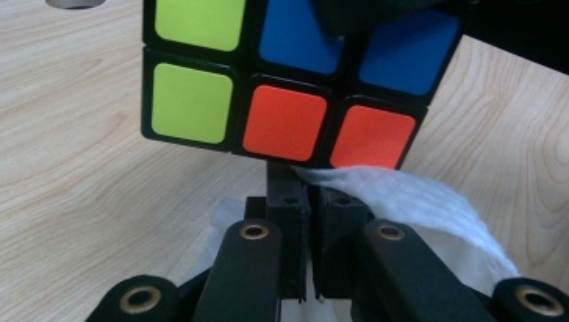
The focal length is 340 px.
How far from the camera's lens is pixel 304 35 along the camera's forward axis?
89 mm

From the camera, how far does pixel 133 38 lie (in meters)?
0.263

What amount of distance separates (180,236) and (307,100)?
0.090 meters

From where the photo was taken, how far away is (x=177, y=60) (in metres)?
0.091

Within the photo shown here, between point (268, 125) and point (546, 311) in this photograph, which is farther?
point (268, 125)

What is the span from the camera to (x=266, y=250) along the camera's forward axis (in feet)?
0.215

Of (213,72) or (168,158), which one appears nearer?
(213,72)

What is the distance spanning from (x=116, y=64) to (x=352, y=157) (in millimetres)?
208

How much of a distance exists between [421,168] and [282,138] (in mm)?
129

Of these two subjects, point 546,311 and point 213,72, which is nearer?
point 546,311

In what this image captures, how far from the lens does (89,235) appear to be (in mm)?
144

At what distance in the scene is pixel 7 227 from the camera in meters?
0.141

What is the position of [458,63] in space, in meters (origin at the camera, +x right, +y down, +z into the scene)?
(0.153, -0.086, 0.305)

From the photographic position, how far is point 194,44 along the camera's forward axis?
89 millimetres

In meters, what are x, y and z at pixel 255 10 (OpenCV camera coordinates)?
(-0.007, -0.038, 0.085)

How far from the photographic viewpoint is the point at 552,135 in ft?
0.808

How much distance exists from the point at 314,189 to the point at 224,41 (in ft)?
0.153

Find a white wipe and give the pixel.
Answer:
(415, 207)
